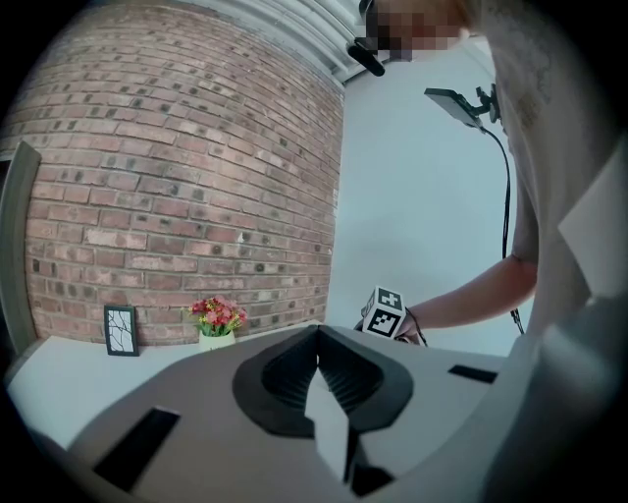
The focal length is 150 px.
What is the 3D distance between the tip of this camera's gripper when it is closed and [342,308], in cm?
76.5

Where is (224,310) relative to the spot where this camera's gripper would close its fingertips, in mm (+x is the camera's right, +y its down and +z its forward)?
(-286, 127, 294)

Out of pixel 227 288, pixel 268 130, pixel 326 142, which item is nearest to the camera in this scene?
pixel 227 288

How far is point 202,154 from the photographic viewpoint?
0.39m

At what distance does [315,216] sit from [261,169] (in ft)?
1.17

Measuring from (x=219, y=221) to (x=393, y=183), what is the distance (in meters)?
0.80

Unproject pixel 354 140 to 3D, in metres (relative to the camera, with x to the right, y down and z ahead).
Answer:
(0.274, -0.751, 0.836)

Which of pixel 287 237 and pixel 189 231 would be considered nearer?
pixel 189 231

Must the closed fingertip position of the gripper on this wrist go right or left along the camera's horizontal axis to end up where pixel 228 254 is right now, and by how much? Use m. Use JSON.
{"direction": "left", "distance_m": 0.321}

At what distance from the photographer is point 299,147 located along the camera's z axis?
67.2 centimetres

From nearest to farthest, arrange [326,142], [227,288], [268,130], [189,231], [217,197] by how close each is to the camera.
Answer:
[189,231] < [217,197] < [227,288] < [268,130] < [326,142]

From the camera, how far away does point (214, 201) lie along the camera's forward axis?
17.69 inches

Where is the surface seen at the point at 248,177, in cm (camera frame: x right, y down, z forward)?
(-25.7, -30.0, 52.3)

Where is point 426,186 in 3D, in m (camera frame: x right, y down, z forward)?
(0.507, -0.302, 0.542)

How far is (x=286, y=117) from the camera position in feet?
1.96

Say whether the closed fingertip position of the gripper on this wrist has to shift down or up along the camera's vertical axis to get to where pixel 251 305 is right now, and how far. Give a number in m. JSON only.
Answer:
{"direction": "down", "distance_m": 0.163}

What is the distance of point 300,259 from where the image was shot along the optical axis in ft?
2.41

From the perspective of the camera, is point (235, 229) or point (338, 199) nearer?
point (235, 229)

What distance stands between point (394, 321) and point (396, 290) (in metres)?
0.43

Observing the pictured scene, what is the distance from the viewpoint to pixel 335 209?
88.5 cm

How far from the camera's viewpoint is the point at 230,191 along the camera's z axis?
0.48m

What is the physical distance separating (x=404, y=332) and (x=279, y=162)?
2.500 ft

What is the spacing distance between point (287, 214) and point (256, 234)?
17.2cm

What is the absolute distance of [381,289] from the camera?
1.013 feet

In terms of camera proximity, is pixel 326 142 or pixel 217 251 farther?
pixel 326 142

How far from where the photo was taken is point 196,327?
421 millimetres

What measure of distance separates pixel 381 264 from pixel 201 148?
2.925ft
